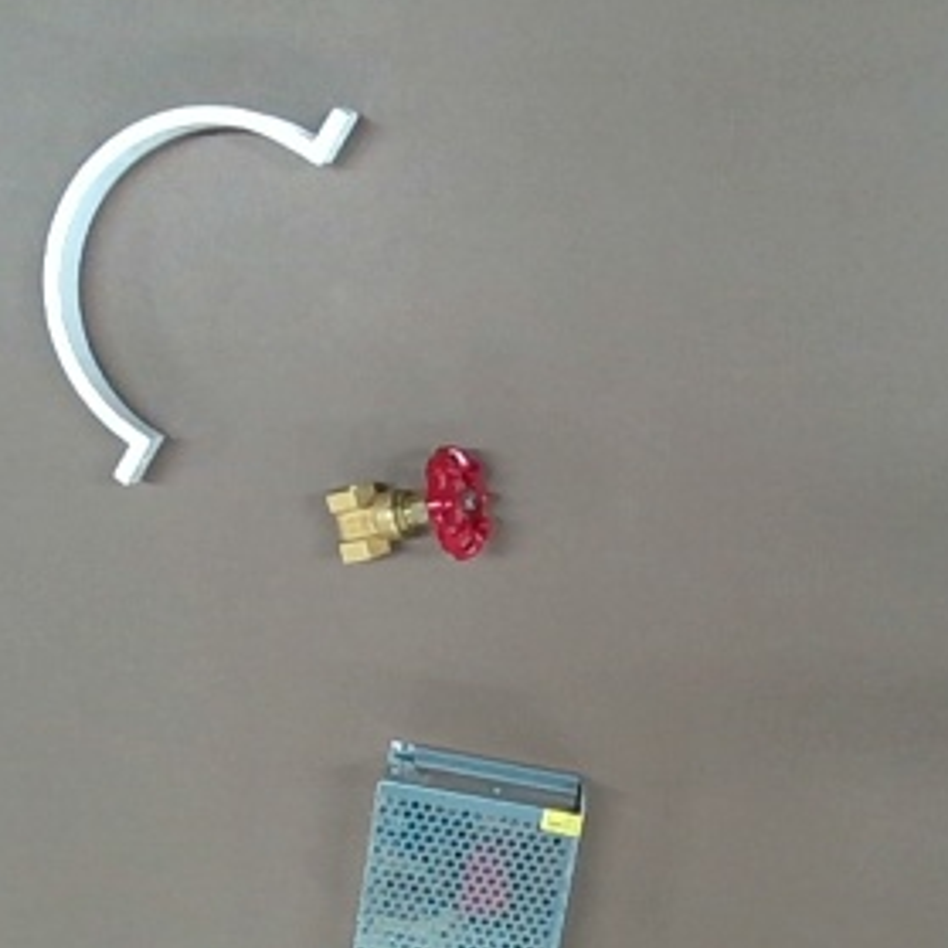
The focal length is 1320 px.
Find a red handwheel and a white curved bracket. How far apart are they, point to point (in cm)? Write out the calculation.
Red handwheel: pixel (457, 484), depth ≈ 58.7 cm
White curved bracket: pixel (154, 130), depth ≈ 59.2 cm
Difference in the image plane ≈ 21.0 cm
Depth difference = 59.2 - 58.7 = 0.5 cm
Distance = √(difference in the image plane² + depth difference²) = √(21.0² + 0.5²) = 21.0 cm
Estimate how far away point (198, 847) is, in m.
0.680
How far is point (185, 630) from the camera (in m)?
0.655
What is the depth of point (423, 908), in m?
0.636
